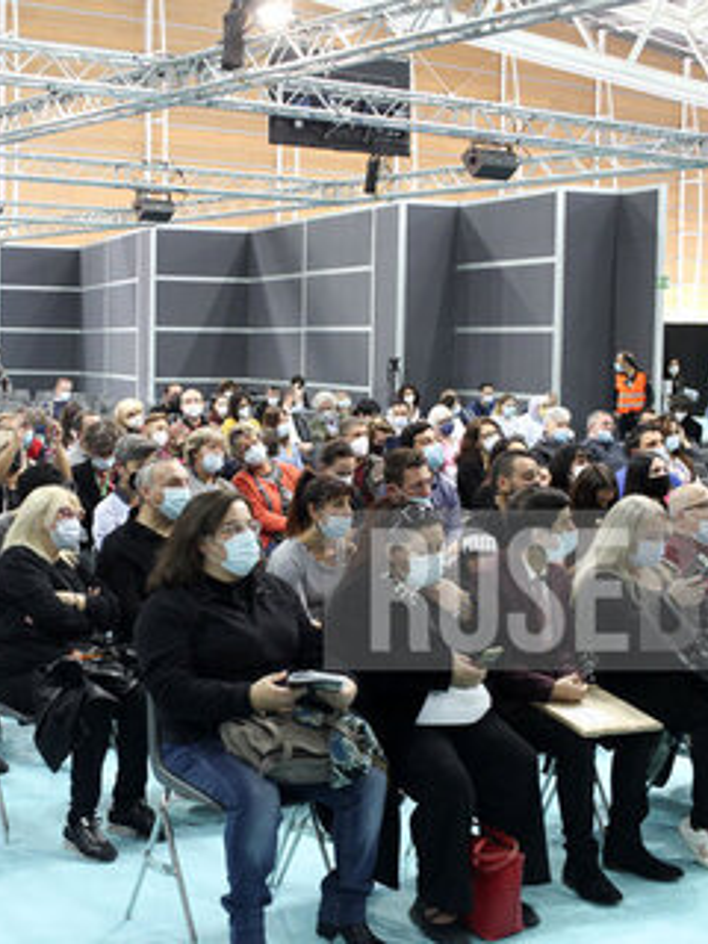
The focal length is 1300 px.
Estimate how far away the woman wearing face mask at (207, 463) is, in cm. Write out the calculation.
Edges: (207, 426), (207, 489)
Physical span ≈ 33.2 cm
Apparent span = 489 − 426 = 63 px
Depth = focal length × physical span / apparent span = 1300 × 33.2 / 63 = 685.1 cm
